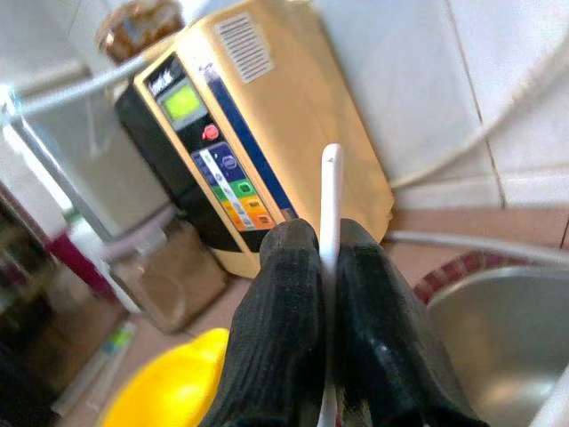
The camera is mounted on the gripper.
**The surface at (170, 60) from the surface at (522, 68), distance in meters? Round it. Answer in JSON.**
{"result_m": 0.29}

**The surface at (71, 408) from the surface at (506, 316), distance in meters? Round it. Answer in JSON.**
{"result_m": 0.50}

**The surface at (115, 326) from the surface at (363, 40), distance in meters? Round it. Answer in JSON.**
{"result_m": 0.56}

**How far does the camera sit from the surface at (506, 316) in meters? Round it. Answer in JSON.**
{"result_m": 0.31}

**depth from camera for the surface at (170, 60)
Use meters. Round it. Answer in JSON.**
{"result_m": 0.30}

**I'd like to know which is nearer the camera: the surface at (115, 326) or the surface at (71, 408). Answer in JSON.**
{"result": "surface at (71, 408)"}

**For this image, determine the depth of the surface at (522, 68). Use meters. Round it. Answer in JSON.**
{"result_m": 0.29}

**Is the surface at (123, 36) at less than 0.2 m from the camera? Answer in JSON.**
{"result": false}

